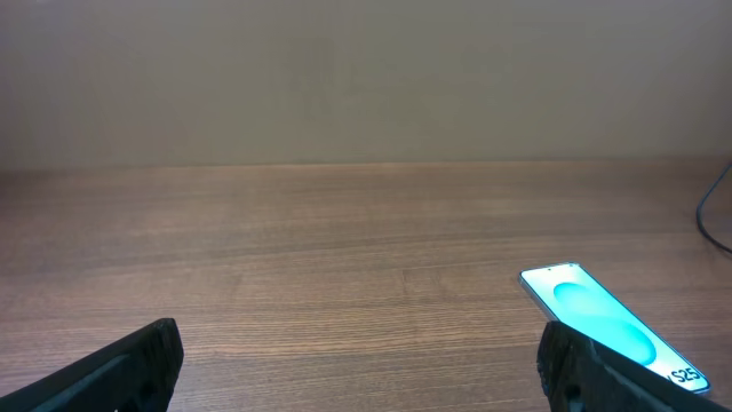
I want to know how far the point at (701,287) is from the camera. 36.6 cm, roughly.
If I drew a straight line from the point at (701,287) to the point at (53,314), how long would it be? The distance is about 61.2 cm.
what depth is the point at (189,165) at 60.1 cm or so.
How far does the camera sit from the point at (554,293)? Roughly 34.5 cm.
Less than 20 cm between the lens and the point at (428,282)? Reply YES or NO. NO
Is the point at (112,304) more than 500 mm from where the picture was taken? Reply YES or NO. NO
